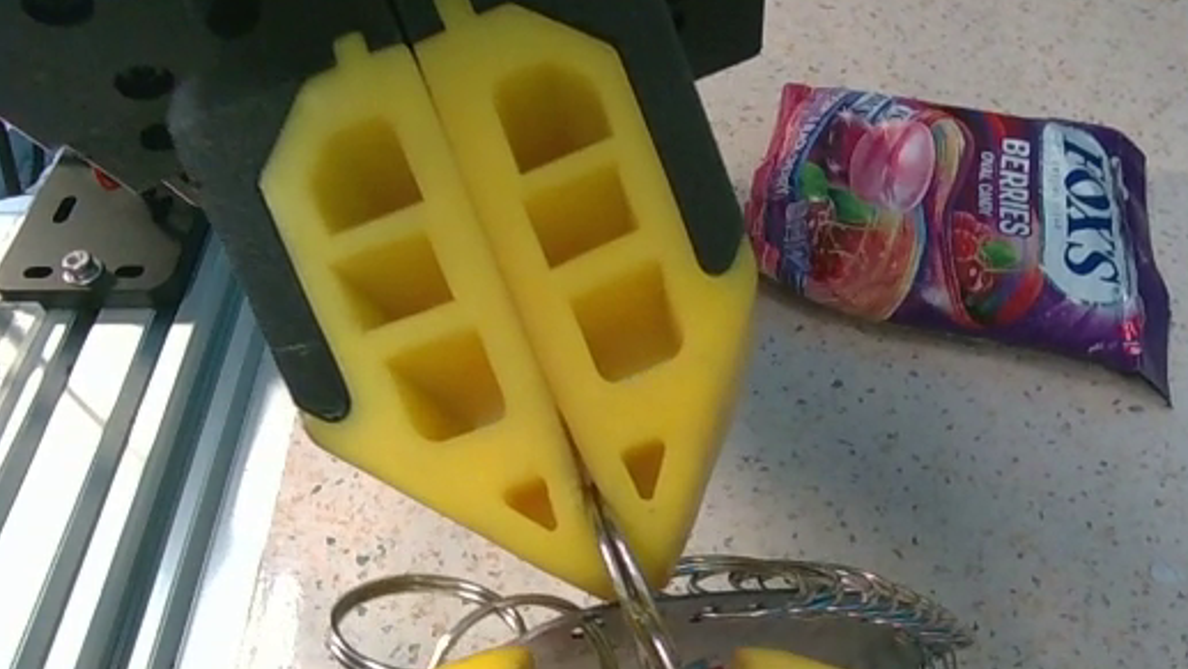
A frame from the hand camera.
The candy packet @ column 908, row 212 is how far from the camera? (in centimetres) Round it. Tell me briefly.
Estimated at 34 cm.
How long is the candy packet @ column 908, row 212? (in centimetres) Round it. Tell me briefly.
It's 16 cm long.
